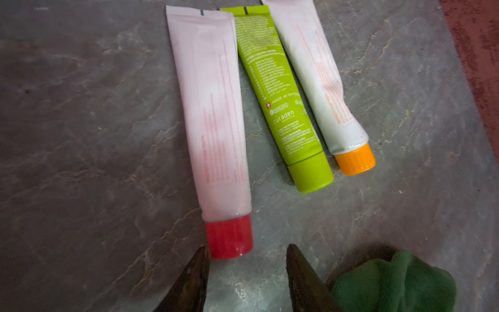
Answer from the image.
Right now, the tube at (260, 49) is 0.135 meters from the gripper tips.
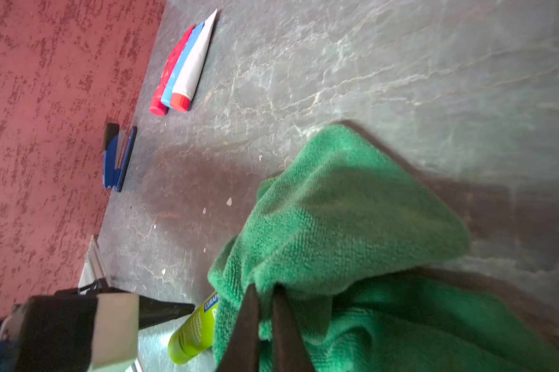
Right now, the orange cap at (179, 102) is 0.321 meters from the gripper tips.
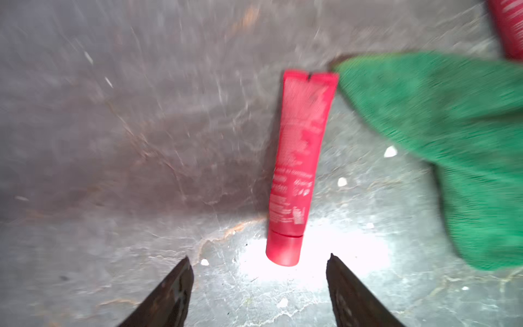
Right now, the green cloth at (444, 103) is 0.195 meters from the gripper tips.
